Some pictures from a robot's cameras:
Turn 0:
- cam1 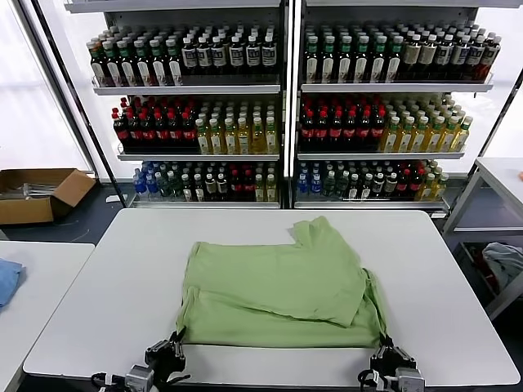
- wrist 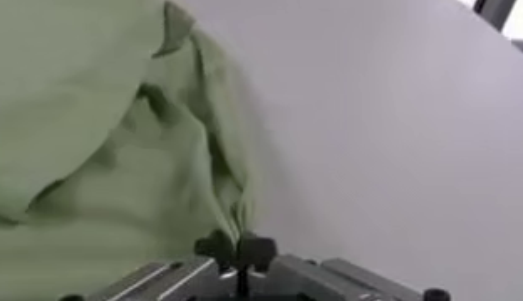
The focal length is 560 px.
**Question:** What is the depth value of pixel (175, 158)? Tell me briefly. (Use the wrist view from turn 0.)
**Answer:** It's roughly 264 mm from the lens.

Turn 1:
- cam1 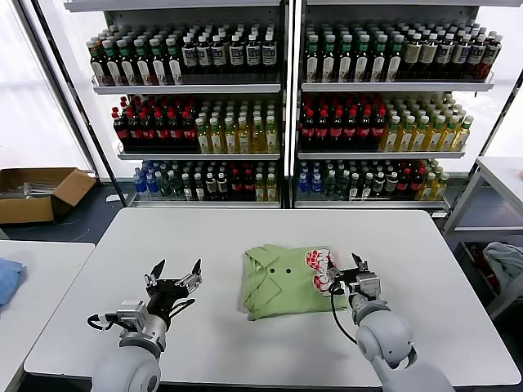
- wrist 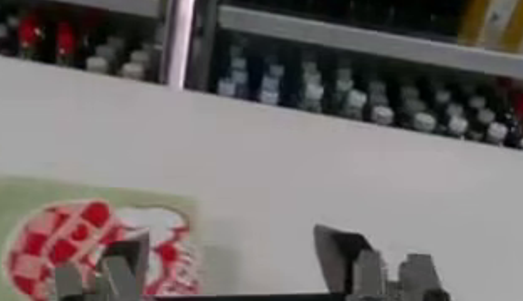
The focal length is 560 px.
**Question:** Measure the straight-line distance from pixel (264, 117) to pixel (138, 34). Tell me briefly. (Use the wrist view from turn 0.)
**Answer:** Around 100 mm, point to point.

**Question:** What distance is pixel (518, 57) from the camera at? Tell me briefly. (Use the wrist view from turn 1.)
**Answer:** Roughly 981 mm from the viewpoint.

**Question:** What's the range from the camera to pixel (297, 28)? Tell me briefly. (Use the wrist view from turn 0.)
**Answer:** It's 452 mm away.

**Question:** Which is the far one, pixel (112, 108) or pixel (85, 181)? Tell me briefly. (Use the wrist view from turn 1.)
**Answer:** Pixel (112, 108) sits farther back.

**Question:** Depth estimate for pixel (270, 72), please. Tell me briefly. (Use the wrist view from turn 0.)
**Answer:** That's 386 mm.

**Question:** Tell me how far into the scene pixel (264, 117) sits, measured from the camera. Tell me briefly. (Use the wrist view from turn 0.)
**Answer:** It's roughly 340 mm from the lens.

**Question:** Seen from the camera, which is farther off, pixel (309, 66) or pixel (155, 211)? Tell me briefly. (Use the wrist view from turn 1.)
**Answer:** Pixel (309, 66) sits farther back.

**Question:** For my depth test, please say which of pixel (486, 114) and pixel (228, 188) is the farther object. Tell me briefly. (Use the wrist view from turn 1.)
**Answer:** Pixel (486, 114).

